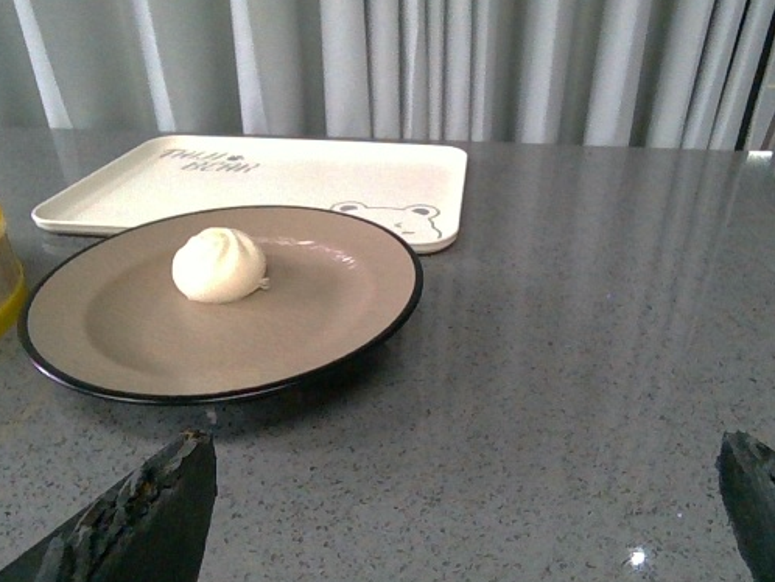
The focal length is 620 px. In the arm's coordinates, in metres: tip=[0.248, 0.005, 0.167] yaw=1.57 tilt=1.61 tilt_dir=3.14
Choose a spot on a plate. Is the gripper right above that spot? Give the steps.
Plate: at (108, 326)
Spot straight below the gripper: below the image
Gap right in the image: about -0.181 m
Gap up in the image: about 0.230 m
Image right, in the arm's axes = (cos(yaw), sin(yaw)) = (cos(1.57), sin(1.57)) = (0.001, 1.000)
Image up, in the arm's axes = (-sin(yaw), cos(yaw)) = (-1.000, 0.001)
Move = gap right * image right + gap up * image up = -0.181 * (0.001, 1.000) + 0.230 * (-1.000, 0.001) = (-0.230, -0.181) m
New position = tip + move = (0.248, 0.005) + (-0.230, -0.181) = (0.018, -0.176) m
Distance to move = sqrt((-0.230)^2 + (-0.181)^2) = 0.293 m
Lined up (within 0.02 m)? 0.293 >= 0.02, so no
